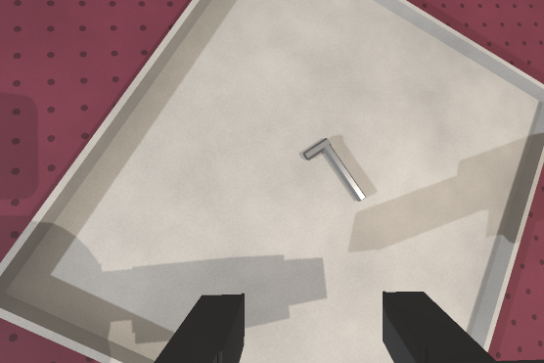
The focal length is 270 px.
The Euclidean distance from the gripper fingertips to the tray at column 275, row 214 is 5.1 cm.
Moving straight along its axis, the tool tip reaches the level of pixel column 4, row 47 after 3.8 cm.
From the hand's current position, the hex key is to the right.
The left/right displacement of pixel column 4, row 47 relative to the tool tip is 14.3 cm to the left.
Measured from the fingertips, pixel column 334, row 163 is 7.1 cm away.
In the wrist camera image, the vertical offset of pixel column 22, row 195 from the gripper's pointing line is 3.9 cm up.
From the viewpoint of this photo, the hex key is 13.6 cm away.
